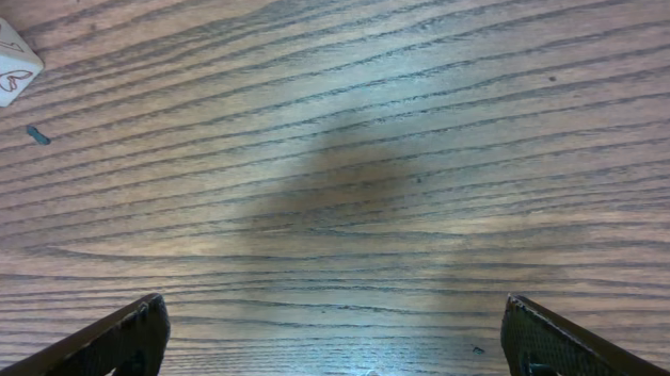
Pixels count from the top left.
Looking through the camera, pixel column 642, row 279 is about 0.148 m away.
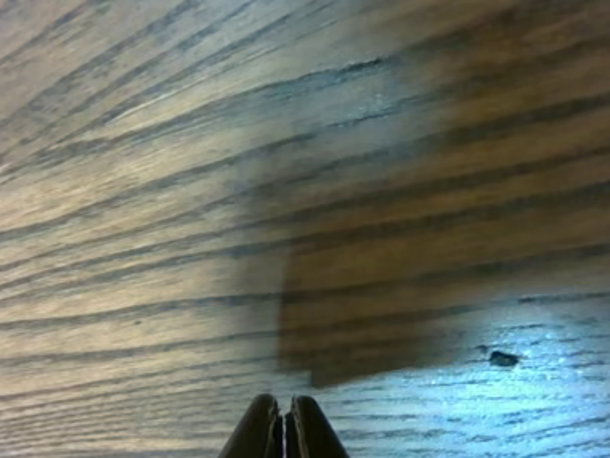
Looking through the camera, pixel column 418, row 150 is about 0.082 m away.
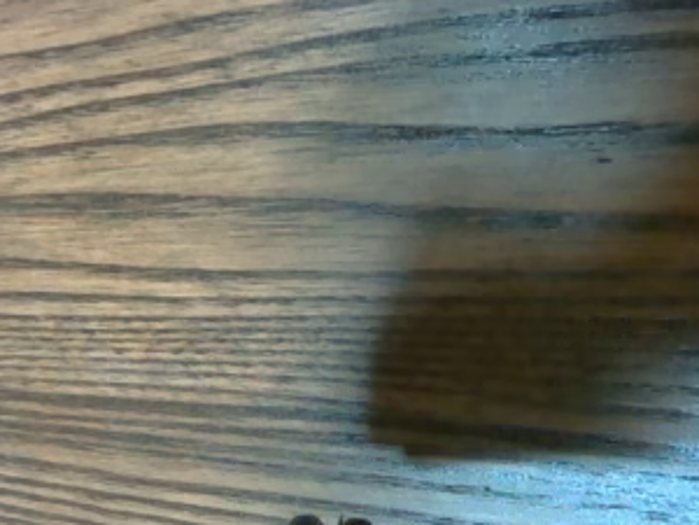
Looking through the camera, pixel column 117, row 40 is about 0.099 m away.
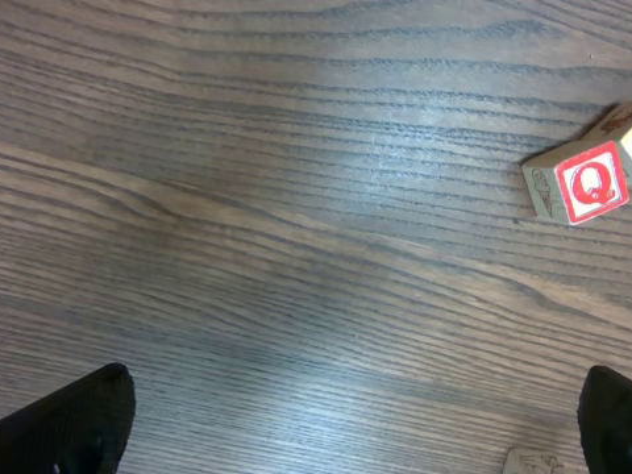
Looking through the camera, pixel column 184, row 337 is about 0.223 m away.
